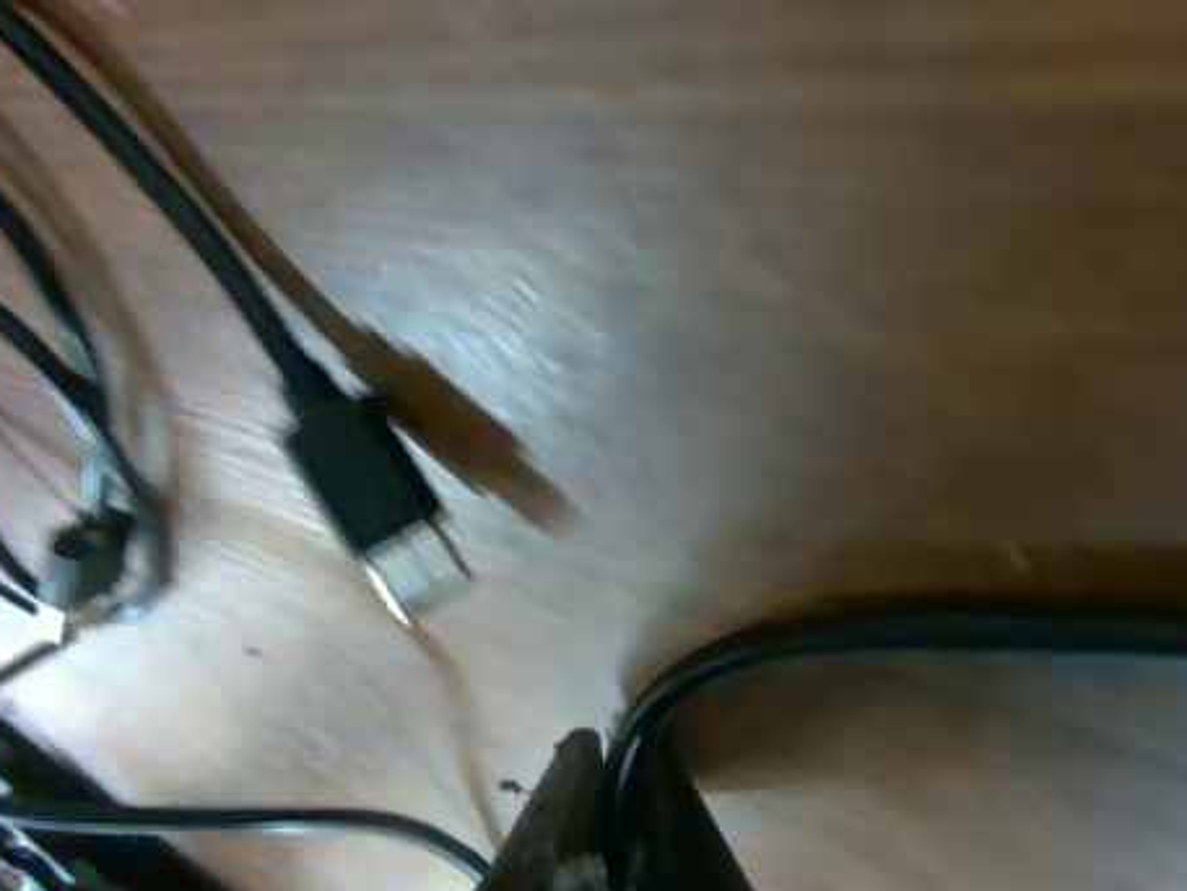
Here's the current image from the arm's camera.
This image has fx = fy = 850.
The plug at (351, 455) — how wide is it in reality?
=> approximately 0.01 meters
